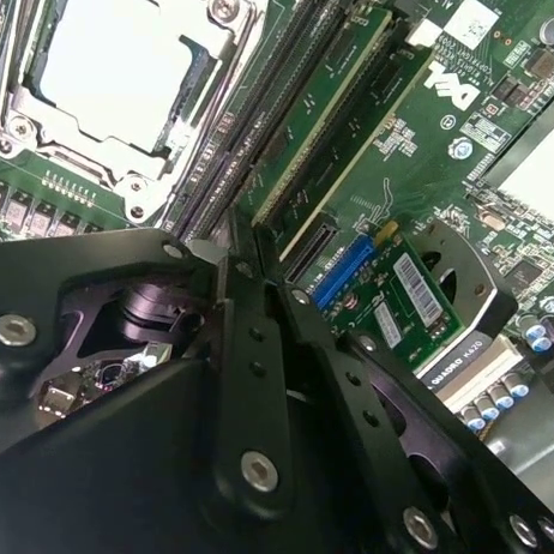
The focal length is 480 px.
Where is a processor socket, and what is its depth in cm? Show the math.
Pixel: (131, 62)
Endpoints: (36, 17), (219, 110)
Apparent span = √((219 - 36)² + (110 - 17)²) = 205 px
Physical span ≈ 6.7 cm
Depth = focal length · physical span / apparent span = 480 · 6.7 / 205 = 15.7 cm
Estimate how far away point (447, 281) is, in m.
0.146
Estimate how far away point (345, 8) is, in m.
0.149
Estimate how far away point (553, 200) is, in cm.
17.2
